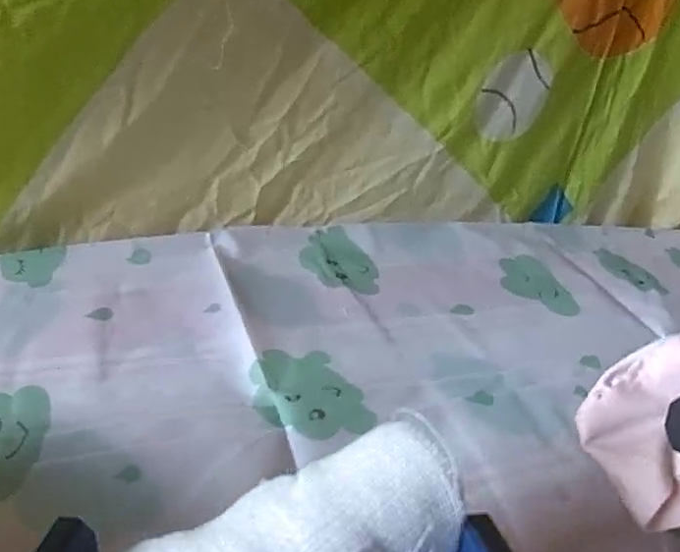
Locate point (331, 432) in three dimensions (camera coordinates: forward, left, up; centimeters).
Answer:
(22.3, 0.3, -5.9)

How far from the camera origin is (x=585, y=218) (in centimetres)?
47.9

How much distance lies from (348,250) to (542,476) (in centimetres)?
19.3

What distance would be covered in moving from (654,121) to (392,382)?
14.34 inches

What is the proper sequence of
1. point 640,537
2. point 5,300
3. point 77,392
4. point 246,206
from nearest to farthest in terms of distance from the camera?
1. point 640,537
2. point 77,392
3. point 5,300
4. point 246,206

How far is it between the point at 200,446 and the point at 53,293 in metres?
0.142

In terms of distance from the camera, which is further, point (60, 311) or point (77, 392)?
point (60, 311)

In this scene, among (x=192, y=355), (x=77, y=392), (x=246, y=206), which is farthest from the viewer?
(x=246, y=206)

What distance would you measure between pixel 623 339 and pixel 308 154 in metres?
0.222

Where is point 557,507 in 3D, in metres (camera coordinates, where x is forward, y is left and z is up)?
(0.202, -0.084, -0.083)

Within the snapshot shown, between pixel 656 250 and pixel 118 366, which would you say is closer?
pixel 118 366

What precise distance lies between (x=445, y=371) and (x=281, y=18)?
0.215 m

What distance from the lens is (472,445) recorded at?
22.8 centimetres

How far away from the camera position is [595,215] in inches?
18.99

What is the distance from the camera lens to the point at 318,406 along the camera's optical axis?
0.773 ft

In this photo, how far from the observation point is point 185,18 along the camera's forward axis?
296 mm

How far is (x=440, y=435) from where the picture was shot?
23.0 cm

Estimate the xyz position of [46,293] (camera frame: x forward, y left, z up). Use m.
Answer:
(0.293, 0.155, -0.006)

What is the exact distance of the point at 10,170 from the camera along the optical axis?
301 millimetres

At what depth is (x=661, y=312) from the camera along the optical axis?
0.355m

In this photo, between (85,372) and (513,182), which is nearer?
(85,372)

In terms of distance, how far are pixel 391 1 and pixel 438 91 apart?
0.070 metres

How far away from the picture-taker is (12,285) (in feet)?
0.970
